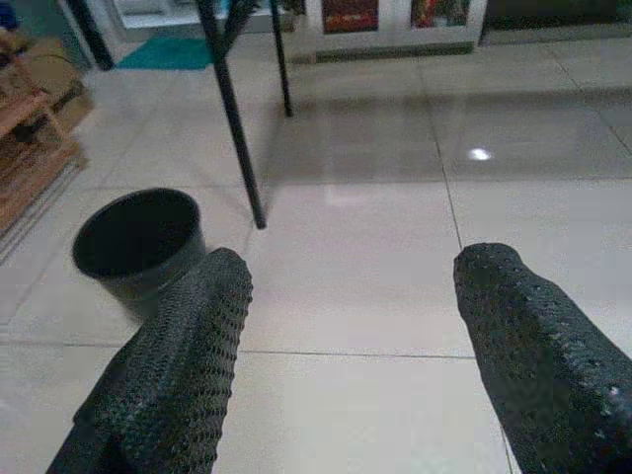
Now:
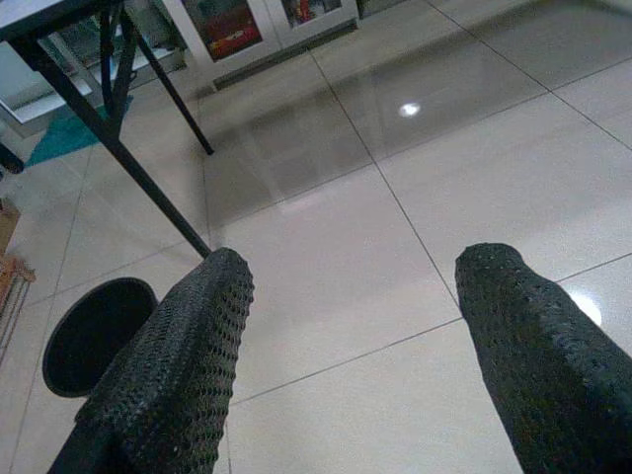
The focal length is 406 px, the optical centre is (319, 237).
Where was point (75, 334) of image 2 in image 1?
[112, 225]
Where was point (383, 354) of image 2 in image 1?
[389, 360]
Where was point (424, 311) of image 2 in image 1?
[443, 337]
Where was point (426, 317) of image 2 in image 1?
[443, 343]
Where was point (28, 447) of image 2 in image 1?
[28, 313]
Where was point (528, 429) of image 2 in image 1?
on the gripper
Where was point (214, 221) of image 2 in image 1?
[271, 178]
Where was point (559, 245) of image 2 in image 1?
[603, 327]
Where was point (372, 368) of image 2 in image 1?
[373, 370]
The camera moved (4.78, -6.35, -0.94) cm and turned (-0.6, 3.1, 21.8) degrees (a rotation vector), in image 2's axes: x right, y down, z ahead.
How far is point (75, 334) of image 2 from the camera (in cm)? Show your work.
In image 1: (112, 225)
Lens distortion: small
With the camera's turn undone = (112, 225) rotated by (0.6, -3.1, -21.8) degrees = (94, 305)
Disparity in y = 305 − 334 = -29 px
Pixels from centre = 305 − 237 = 68 px
Depth = (focal length × move down − pixels from centre × move ahead) ÷ disparity = (406 × (-6.35) − 68 × (-0.94)) ÷ (-29) = (-2578.1 − (-63.92)) ÷ (-29) = -2514.18 ÷ (-29) = 86.7 cm
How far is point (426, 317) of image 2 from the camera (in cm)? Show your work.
In image 1: (443, 343)
Lens distortion: small
With the camera's turn undone = (443, 343) rotated by (0.6, -3.1, -21.8) degrees = (449, 288)
Disparity in y = 288 − 317 = -29 px
Pixels from centre = 288 − 237 = 51 px
Depth = (focal length × move down − pixels from centre × move ahead) ÷ disparity = (406 × (-6.35) − 51 × (-0.94)) ÷ (-29) = (-2578.1 − (-47.94)) ÷ (-29) = -2530.16 ÷ (-29) = 87.2 cm
